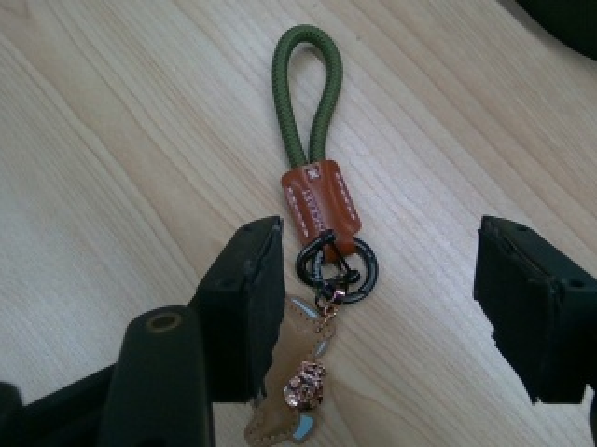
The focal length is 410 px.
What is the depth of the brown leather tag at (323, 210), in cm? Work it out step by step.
Real size ≈ 2.4 cm
Opposite edges: (295, 220), (351, 201)
Size in the image = √((351 − 295)² + (220 − 201)²) = 59 px
Depth = focal length × real size ÷ size in the image = 410 × 2.4 ÷ 59 = 16.7 cm
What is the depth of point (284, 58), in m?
0.173
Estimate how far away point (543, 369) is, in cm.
7.3
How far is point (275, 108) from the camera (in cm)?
18.1
